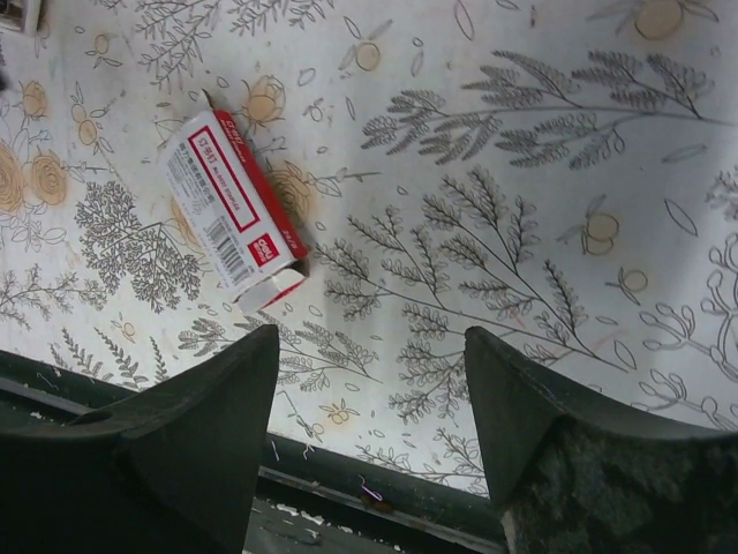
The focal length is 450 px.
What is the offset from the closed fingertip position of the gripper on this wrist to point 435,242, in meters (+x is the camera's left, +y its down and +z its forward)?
(-0.024, -0.033, 0.017)

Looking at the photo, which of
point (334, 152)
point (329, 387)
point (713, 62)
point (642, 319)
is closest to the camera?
point (713, 62)

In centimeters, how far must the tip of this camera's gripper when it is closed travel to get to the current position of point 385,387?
4.9

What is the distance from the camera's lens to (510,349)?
4.74 inches

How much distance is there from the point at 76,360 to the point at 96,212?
3.84 inches

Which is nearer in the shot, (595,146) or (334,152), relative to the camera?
(595,146)

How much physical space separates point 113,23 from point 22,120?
85mm

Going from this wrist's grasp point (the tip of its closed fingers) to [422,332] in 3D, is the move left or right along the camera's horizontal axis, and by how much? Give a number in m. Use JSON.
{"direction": "right", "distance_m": 0.020}

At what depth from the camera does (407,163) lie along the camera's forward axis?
16.3cm

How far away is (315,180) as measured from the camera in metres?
0.179

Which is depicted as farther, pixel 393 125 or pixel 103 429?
pixel 393 125

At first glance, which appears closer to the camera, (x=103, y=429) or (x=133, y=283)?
(x=103, y=429)

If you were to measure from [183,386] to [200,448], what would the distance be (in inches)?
0.57

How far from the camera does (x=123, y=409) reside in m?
0.080

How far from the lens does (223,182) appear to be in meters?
0.173

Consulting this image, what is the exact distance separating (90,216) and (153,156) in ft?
0.191

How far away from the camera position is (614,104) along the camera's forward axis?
0.135 metres

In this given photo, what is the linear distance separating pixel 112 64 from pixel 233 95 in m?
0.069

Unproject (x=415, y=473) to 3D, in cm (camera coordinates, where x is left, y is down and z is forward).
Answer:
(-1.8, 8.3, 19.5)

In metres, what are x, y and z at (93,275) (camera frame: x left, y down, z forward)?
(0.152, -0.004, 0.244)

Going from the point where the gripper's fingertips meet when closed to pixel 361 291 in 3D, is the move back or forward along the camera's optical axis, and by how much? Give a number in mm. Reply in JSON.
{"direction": "forward", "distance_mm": 34}

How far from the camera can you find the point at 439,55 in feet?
0.494

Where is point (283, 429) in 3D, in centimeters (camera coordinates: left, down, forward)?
(4.4, 7.2, 21.8)

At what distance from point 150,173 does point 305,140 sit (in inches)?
3.36

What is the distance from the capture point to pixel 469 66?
0.148 m

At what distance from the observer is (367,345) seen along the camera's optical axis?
0.619 feet

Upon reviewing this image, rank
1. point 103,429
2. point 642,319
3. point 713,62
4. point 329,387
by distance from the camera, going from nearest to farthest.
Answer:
point 103,429, point 713,62, point 642,319, point 329,387
